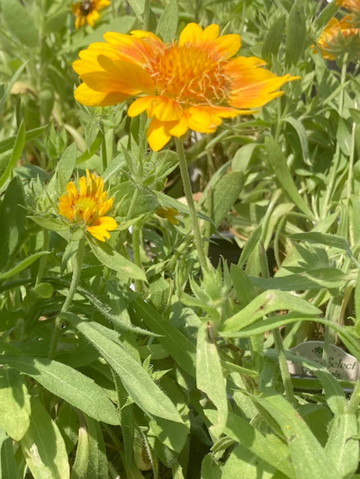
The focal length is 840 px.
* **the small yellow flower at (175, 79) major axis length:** 7.1 centimetres
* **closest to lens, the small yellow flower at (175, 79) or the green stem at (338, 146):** the small yellow flower
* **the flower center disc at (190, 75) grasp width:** 2.7 centimetres
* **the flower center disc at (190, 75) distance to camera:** 27.7 centimetres
